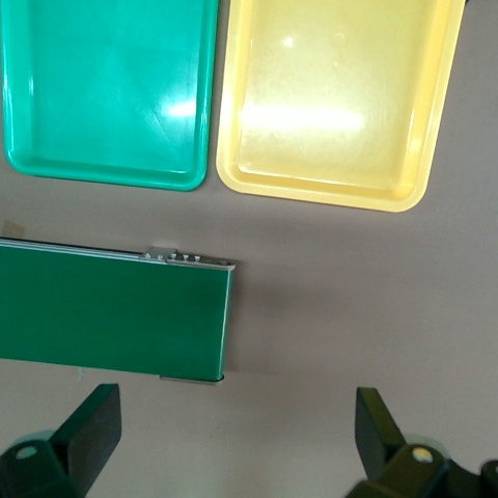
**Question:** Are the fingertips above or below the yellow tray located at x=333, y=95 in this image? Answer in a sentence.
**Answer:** The fingertips appear below the yellow tray located at x=333, y=95 in the image.

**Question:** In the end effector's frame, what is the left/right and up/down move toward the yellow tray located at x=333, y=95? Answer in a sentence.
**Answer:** Shift 3.8 inches to the right and 8.4 inches up.

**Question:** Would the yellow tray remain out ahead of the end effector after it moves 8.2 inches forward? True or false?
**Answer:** true

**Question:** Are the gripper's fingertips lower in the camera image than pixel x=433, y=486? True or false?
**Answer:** False.

